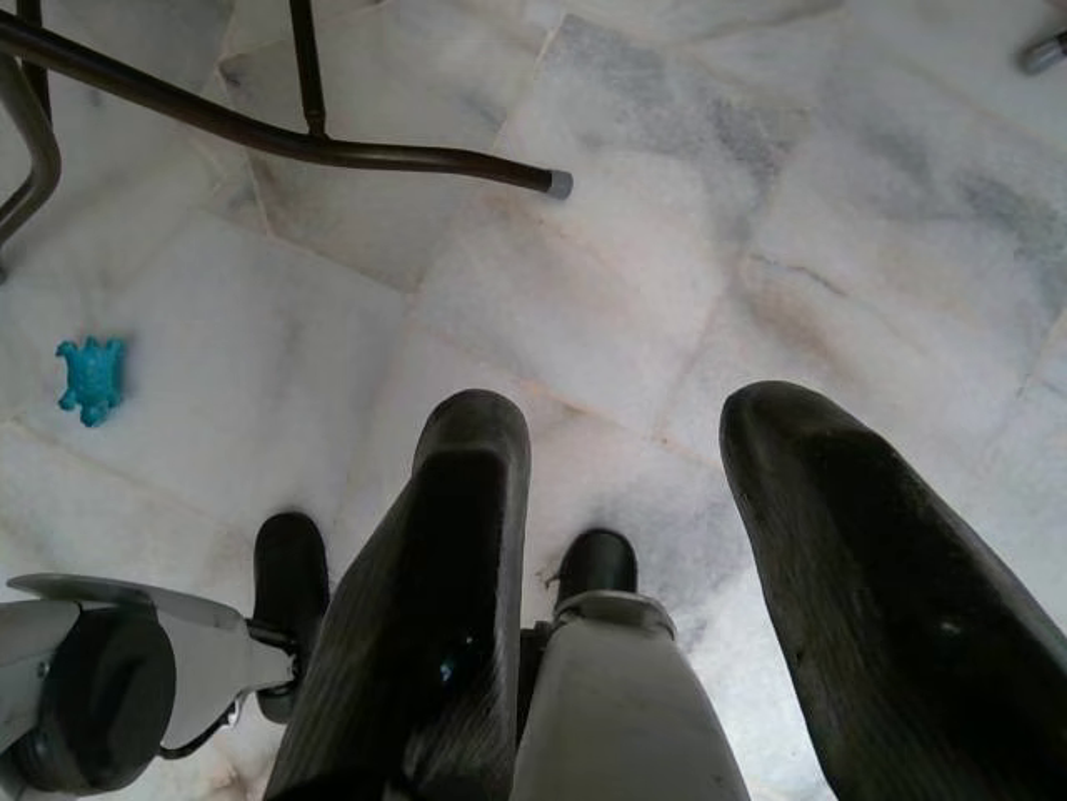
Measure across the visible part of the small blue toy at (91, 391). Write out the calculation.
True size ≈ 8.9 cm
Endpoints: (91, 336), (91, 426)
Apparent size = 426 − 336 = 90 px
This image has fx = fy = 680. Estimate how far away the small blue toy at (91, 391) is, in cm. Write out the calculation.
Depth = focal length × true size ÷ apparent size = 680 × 8.9 ÷ 90 = 67.2 cm
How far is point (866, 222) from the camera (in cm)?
63.8
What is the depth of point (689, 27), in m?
0.658
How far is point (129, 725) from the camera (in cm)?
31.1
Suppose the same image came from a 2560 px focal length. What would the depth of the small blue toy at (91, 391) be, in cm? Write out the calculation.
Depth = focal length × true size ÷ apparent size = 2560 × 8.9 ÷ 90 = 253.2 cm
